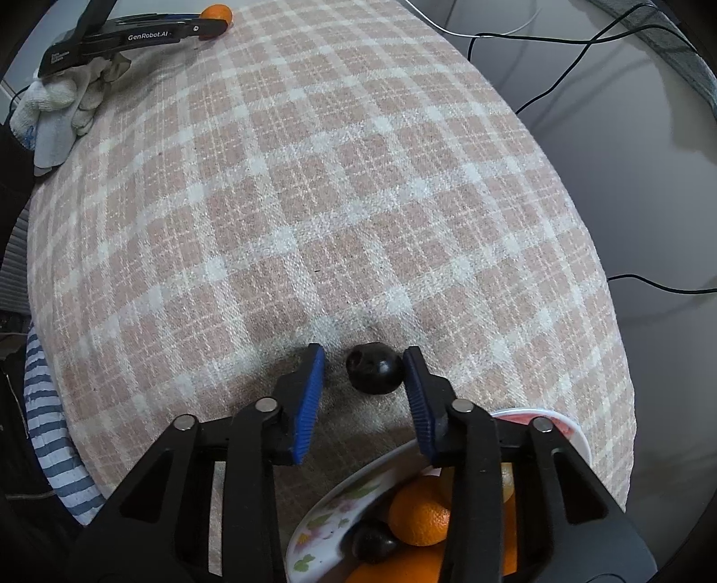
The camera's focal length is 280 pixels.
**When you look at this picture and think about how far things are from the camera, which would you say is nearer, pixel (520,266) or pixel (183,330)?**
pixel (183,330)

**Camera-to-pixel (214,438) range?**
about 2.6in

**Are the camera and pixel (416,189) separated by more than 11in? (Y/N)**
N

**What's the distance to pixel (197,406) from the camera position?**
about 4.3in

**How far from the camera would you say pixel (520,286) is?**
about 5.5in

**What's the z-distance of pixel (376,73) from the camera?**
about 6.1in

